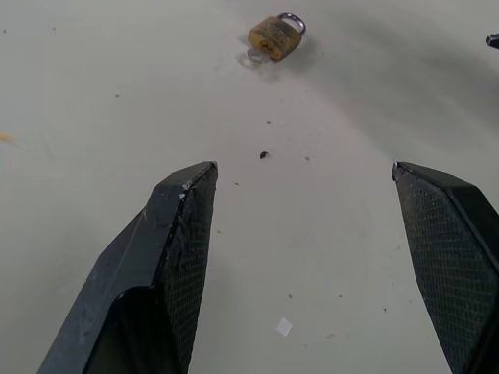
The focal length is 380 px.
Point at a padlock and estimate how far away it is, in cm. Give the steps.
Location: (273, 37)
Edge pixels: (264, 20), (292, 49)
Size in pixels = √((292 - 264)² + (49 - 20)²) = 40 px
Physical size ≈ 2.3 cm
Distance = focal length × physical size / size in pixels = 380 × 2.3 / 40 = 21.8 cm
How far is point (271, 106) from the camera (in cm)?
20.0
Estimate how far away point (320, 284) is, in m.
0.148
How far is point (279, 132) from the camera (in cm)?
19.2
